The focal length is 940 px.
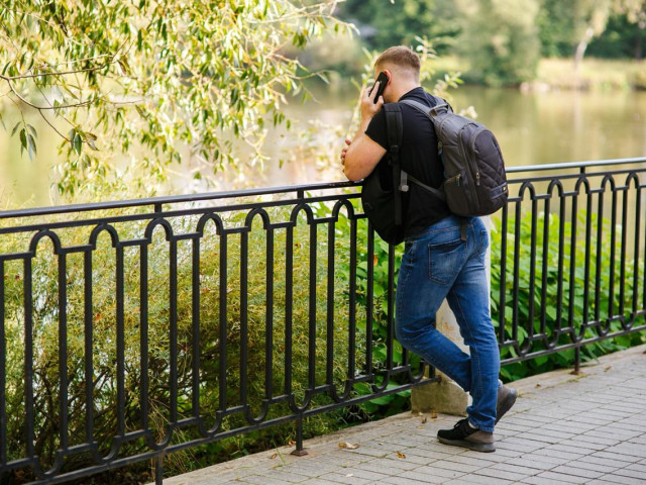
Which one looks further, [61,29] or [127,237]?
[61,29]

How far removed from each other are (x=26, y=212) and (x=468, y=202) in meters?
1.86

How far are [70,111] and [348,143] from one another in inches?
152

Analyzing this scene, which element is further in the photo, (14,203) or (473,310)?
(14,203)

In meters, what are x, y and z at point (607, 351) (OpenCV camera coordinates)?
(2.12, 0.81, 7.02)

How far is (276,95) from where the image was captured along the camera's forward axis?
775 cm

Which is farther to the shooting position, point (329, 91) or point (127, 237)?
point (329, 91)

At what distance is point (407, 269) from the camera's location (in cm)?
435

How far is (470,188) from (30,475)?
108 inches

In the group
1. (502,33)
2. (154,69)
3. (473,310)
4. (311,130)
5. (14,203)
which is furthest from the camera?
(502,33)

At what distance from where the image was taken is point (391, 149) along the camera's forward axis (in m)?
4.15

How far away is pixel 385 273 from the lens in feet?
19.4

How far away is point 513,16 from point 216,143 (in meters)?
53.2

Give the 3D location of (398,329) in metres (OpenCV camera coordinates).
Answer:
(0.36, 0.42, 4.48)

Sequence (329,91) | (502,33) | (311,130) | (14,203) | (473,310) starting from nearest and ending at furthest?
(473,310)
(14,203)
(311,130)
(329,91)
(502,33)

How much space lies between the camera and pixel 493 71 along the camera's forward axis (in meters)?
58.3

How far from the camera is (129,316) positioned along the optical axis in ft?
14.2

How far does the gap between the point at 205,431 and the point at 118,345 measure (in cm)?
65

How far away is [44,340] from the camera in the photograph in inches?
167

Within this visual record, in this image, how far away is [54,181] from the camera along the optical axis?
7.72 m

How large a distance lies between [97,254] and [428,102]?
5.65 ft

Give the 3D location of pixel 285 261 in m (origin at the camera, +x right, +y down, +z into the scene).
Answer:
(-0.19, 0.09, 4.70)

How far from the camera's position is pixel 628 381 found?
5746mm
